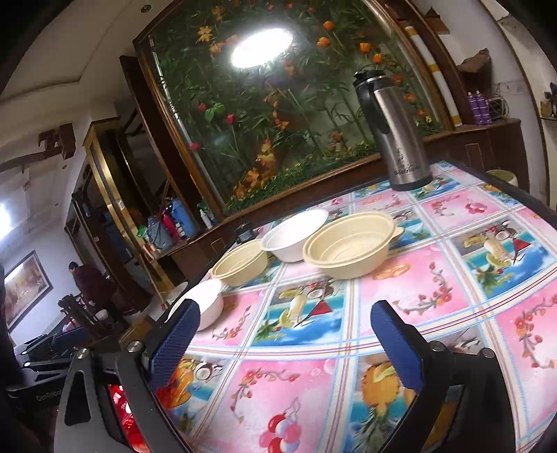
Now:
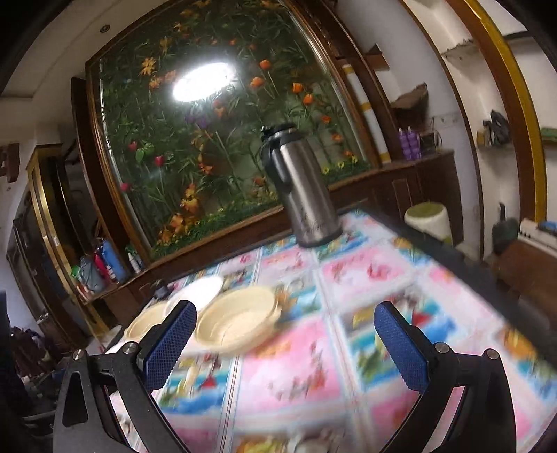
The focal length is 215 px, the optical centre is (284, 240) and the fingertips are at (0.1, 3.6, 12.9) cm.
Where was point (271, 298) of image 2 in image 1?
[389, 220]
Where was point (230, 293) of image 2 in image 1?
[339, 220]
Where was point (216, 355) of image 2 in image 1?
[325, 283]
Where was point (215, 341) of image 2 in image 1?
[330, 263]
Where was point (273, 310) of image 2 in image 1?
[392, 231]
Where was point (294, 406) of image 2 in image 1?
[425, 319]
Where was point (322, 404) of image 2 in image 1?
[453, 315]
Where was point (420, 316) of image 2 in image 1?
[519, 244]
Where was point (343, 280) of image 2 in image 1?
[445, 214]
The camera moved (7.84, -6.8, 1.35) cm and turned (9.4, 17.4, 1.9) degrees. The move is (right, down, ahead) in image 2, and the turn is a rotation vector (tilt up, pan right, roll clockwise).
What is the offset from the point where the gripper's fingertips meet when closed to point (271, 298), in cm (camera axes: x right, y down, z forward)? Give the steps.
In image 1: (389, 220)
Lens distortion: too large to triangulate
Depth ≈ 31.2 cm
Right of the camera ≈ -1.9 cm
Down from the camera ≈ 8.8 cm
From the fingertips = (right, down, depth) − fingertips = (-1.9, 8.8, 31.2) − (0.1, 3.6, 12.9) = (-2.0, 5.2, 18.3) cm
Would closing now pinch that exact spot? no
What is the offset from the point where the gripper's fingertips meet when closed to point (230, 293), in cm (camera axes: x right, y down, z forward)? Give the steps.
In image 1: (339, 220)
Lens distortion: too large to triangulate
Depth ≈ 37.2 cm
Right of the camera ≈ -9.8 cm
Down from the camera ≈ 9.7 cm
From the fingertips = (right, down, depth) − fingertips = (-9.8, 9.7, 37.2) − (0.1, 3.6, 12.9) = (-9.9, 6.1, 24.3) cm
Would closing now pinch that exact spot? no
